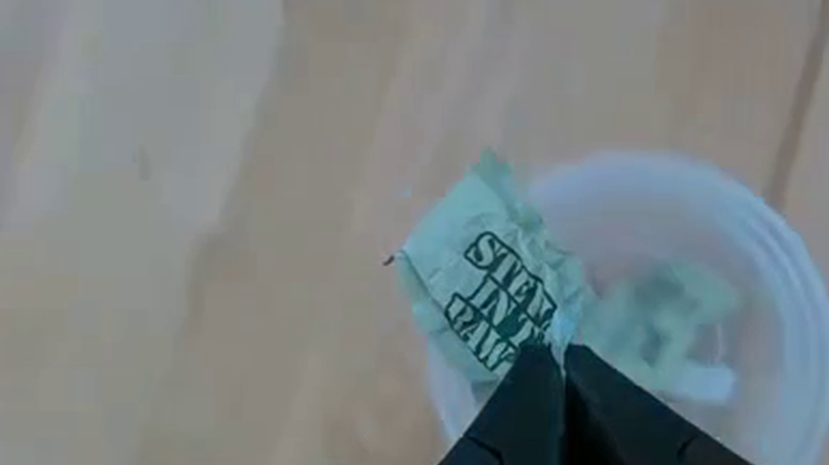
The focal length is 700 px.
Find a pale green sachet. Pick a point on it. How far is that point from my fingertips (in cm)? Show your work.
Where the fingertips would meet: pixel (550, 369), depth ≈ 11.0 cm
Pale green sachet: pixel (495, 290), depth ≈ 11.6 cm
Ahead = object depth - fingertip depth = 11.6 - 11.0 = 0.6 cm
Right of the fingertips ≈ -0.8 cm
Down from the fingertips ≈ -1.2 cm
Straight-line distance = √(ahead² + right² + down²) = √(0.6² + (-0.8)² + (-1.2)²) = 1.6 cm
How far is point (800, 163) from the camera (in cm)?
23.2
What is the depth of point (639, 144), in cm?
24.0
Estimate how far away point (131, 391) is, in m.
0.257
